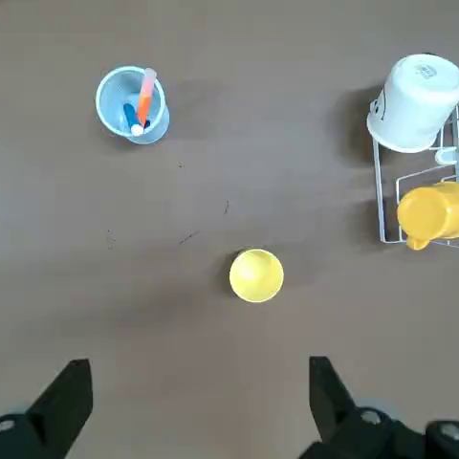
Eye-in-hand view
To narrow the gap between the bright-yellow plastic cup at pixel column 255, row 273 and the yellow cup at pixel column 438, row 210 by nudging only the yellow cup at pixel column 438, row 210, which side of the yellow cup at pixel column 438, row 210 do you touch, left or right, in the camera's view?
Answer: Right
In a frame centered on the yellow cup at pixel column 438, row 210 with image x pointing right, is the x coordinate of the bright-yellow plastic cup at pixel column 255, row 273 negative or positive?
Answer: Negative
